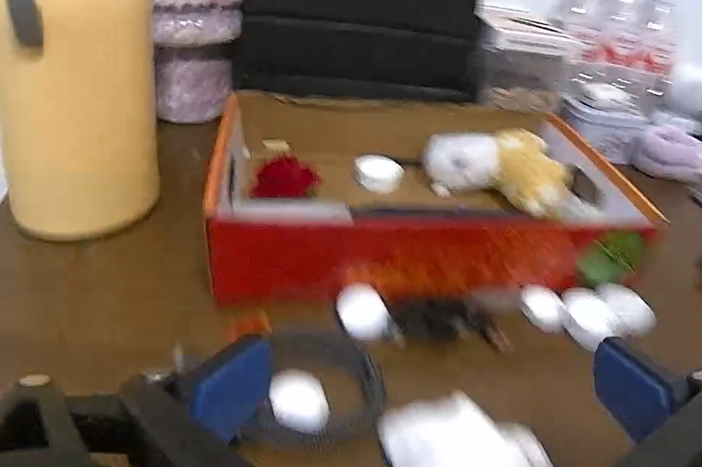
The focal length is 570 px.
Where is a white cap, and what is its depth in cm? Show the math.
Position in the image: (363, 314)
Edge pixels: (340, 321), (384, 303)
Apparent size = sqrt((384 - 340)^2 + (321 - 303)^2) = 48 px
True size ≈ 2.9 cm
Depth = focal length * true size / apparent size = 570 * 2.9 / 48 = 34.4 cm
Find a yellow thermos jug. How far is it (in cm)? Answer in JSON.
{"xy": [71, 46], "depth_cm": 31.1}
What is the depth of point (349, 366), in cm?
31.8
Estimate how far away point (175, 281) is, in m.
0.358
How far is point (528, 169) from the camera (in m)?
0.505
